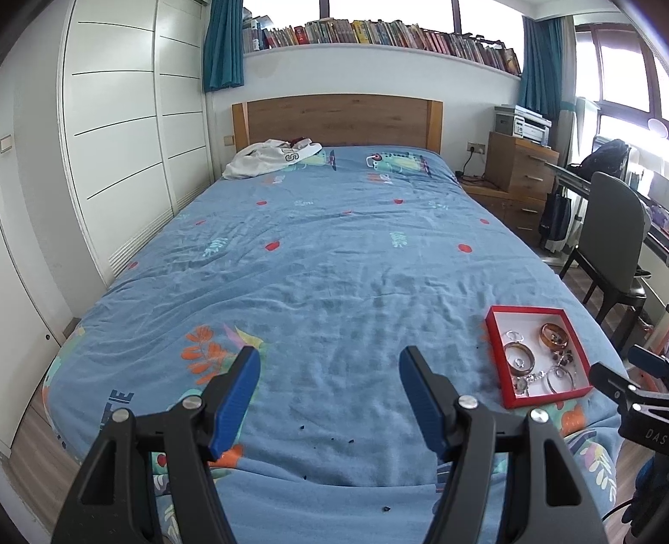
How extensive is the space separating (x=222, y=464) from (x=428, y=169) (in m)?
1.608

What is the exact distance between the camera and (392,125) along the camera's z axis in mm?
1680

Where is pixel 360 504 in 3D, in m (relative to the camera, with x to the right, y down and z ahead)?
(0.032, 0.275, 0.222)

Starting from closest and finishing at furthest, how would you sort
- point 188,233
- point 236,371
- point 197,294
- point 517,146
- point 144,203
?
point 236,371, point 197,294, point 188,233, point 144,203, point 517,146

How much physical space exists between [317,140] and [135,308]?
5.500ft

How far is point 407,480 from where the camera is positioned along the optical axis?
0.248 m

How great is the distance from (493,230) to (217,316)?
922mm

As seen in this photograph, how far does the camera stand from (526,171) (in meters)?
1.449

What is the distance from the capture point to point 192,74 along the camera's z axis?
1327mm

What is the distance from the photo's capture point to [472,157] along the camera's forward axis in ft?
5.946

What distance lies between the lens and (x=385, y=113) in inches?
64.41

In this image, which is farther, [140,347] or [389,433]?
[140,347]

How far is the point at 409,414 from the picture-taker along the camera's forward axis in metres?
0.322

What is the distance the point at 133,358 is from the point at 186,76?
6.229 feet

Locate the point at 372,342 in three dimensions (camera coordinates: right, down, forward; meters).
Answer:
(0.065, 0.120, 0.435)

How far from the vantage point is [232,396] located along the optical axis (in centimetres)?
8.0

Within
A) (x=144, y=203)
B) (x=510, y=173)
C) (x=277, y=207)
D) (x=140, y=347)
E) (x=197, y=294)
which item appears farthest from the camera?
(x=510, y=173)

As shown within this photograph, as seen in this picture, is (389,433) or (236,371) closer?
(236,371)

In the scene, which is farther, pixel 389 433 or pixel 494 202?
pixel 494 202

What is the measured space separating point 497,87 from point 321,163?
1637 millimetres

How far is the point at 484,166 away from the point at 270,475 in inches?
93.53

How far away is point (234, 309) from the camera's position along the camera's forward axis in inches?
19.66

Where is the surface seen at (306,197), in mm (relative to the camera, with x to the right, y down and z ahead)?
(-115, -304, 1042)
